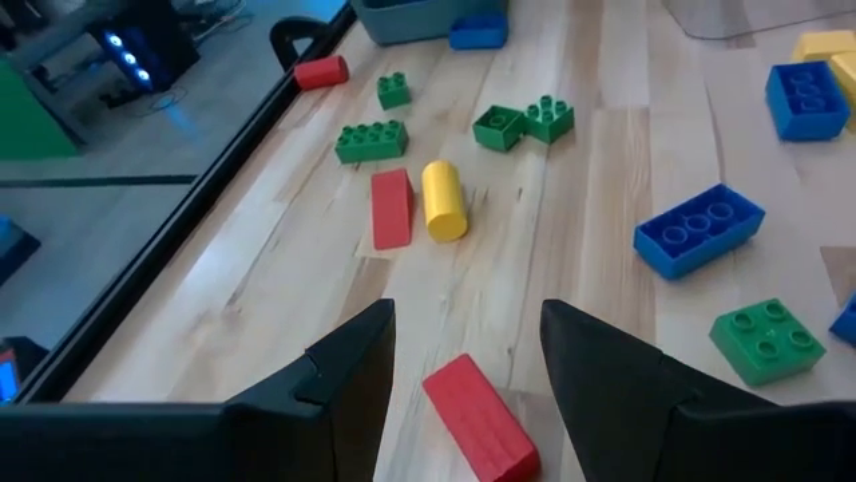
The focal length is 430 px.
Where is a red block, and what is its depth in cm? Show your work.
Location: (479, 417)
Opposite edges: (458, 442), (509, 408)
Size in pixels = √((509 - 458)² + (442 - 408)²) = 61 px
True size ≈ 2.9 cm
Distance = focal length · true size / size in pixels = 430 · 2.9 / 61 = 20.4 cm
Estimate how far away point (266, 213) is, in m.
0.408
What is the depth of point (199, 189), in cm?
43.7
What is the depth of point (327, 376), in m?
0.067
